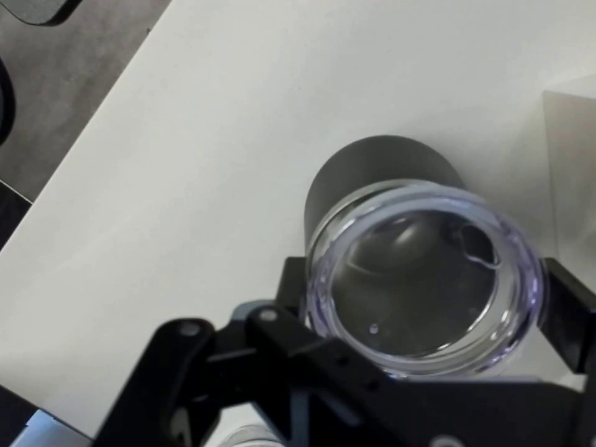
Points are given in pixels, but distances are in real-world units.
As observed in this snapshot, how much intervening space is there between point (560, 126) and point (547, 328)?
14.8 cm

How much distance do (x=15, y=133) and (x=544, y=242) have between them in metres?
1.359

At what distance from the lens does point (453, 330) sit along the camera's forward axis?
0.163m

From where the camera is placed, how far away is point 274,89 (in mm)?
268

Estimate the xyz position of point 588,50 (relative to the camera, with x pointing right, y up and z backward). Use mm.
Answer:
(163, 97, -245)

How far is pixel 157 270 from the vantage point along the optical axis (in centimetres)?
31.8

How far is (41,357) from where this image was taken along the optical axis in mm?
352

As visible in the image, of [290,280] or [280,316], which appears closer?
[280,316]

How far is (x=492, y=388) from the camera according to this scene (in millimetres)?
91

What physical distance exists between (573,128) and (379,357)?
16.2 centimetres

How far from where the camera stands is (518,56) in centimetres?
24.9

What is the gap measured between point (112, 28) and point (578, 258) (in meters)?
1.180

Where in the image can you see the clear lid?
[420,285]

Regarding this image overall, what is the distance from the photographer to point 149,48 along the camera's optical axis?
0.877ft

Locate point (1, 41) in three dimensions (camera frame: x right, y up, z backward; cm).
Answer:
(-72.8, 44.8, -118.3)

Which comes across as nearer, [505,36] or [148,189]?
[505,36]

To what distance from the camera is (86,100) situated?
1.206m

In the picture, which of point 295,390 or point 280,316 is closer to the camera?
point 295,390
